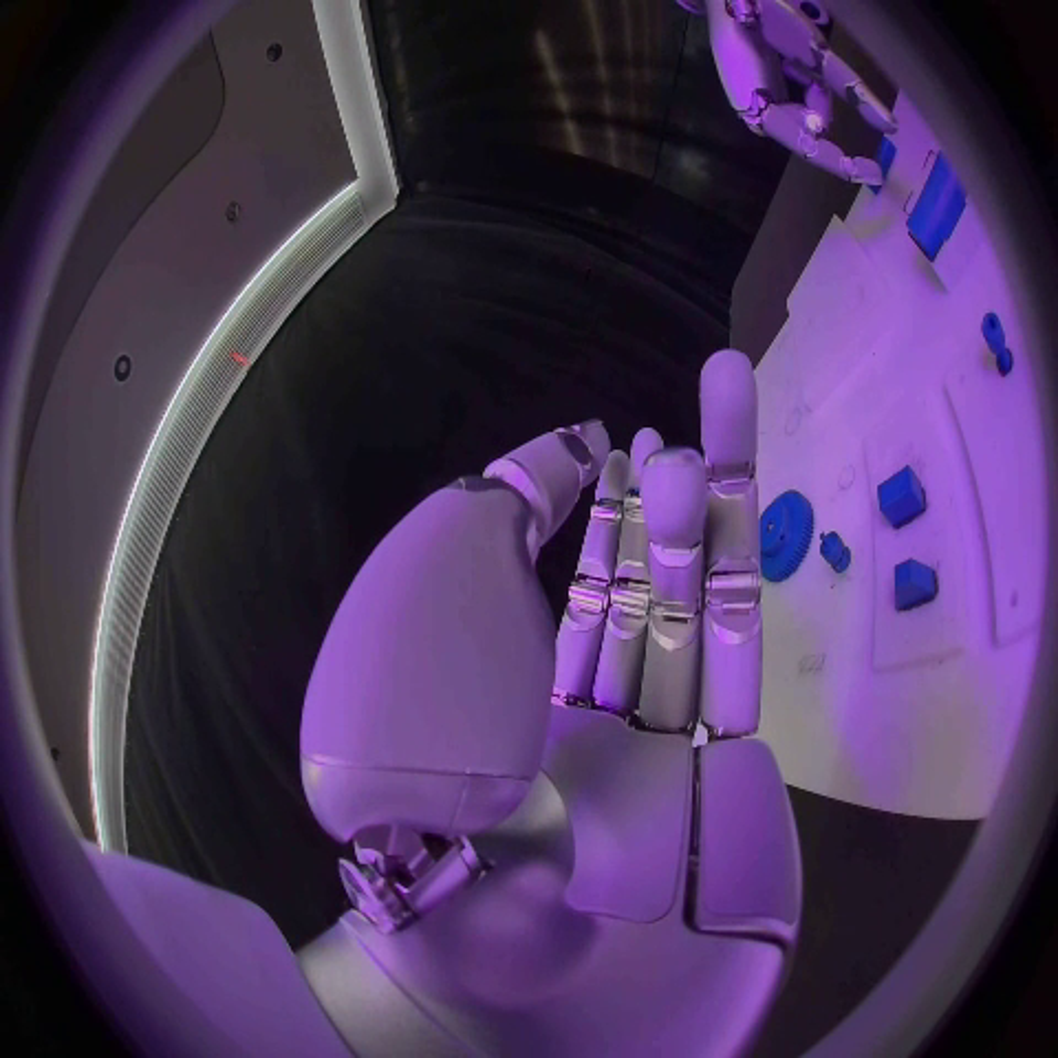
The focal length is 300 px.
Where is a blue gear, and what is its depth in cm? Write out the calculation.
Position in the image: (787, 523)
Endpoints: (786, 492), (786, 578)
Size in the image = 578 - 492 = 86 px
Real size ≈ 5.3 cm
Depth = focal length × real size / size in the image = 300 × 5.3 / 86 = 18.5 cm
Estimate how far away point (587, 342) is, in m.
0.732
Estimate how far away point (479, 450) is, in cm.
64.5
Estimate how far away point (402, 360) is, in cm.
73.9
